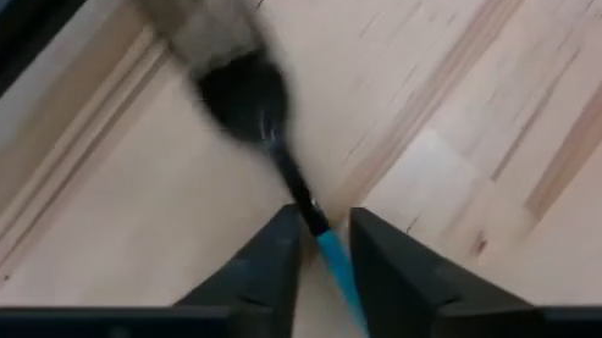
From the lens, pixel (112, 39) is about 3.8 in away.
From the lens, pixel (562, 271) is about 4.2 in away.
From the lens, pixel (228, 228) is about 4.0 in away.
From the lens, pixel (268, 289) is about 2.4 in away.
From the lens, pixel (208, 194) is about 4.0 in away.
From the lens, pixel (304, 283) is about 4.1 in away.
